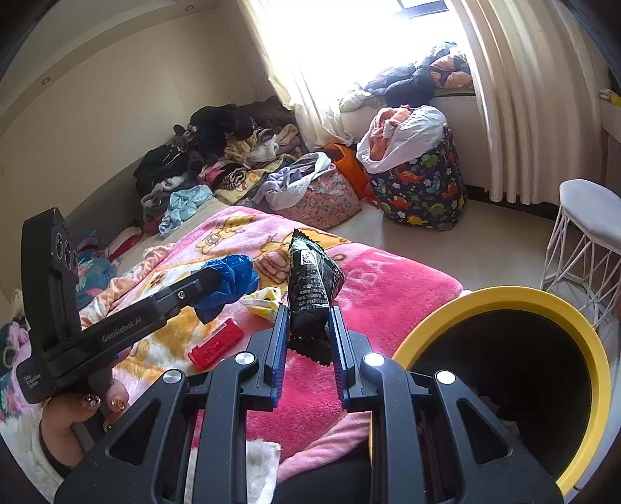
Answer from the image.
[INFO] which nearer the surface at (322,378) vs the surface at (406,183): surface at (322,378)
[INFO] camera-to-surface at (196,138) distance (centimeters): 150
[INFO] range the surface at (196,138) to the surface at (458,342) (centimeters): 191
